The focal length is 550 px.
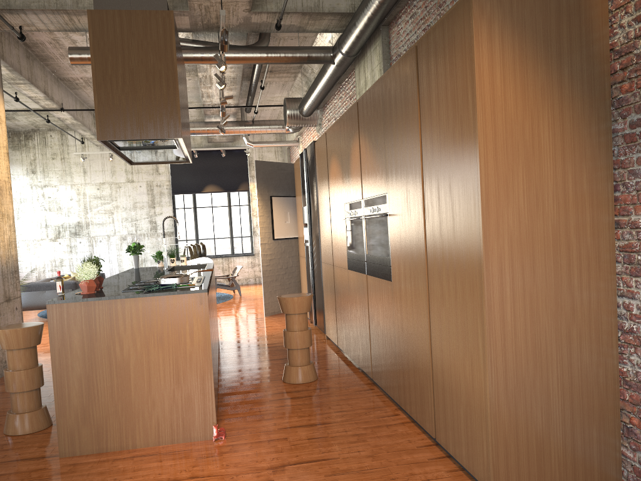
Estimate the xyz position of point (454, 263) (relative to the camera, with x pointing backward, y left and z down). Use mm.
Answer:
(-3609, -873, 36)

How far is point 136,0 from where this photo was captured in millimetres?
4471

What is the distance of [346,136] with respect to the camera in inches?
249

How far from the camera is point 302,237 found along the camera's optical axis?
10.3 meters

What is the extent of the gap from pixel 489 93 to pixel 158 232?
52.1 ft

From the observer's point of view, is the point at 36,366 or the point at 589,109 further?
the point at 36,366

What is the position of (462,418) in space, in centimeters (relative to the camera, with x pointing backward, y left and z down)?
(-365, -94, 105)

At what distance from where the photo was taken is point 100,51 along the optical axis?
4.41 metres

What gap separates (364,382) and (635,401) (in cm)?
310

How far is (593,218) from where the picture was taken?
3.32 metres

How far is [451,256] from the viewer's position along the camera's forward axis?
3.65 metres

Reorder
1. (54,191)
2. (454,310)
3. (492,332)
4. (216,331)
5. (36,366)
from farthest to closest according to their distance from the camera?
(54,191) > (216,331) > (36,366) > (454,310) > (492,332)

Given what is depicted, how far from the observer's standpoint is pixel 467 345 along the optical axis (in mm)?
3494

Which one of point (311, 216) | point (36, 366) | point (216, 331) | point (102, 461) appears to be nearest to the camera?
point (102, 461)

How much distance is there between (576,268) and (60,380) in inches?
152

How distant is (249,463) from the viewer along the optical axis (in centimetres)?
412

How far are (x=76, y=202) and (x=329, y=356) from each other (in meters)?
13.0

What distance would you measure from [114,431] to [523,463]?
312 cm

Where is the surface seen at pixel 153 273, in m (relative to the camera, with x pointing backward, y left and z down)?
(-7.03, 2.11, 0.19)

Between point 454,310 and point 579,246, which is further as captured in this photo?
point 454,310

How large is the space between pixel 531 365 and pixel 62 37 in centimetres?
968

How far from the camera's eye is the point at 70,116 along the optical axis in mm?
13049

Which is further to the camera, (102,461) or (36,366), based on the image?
(36,366)
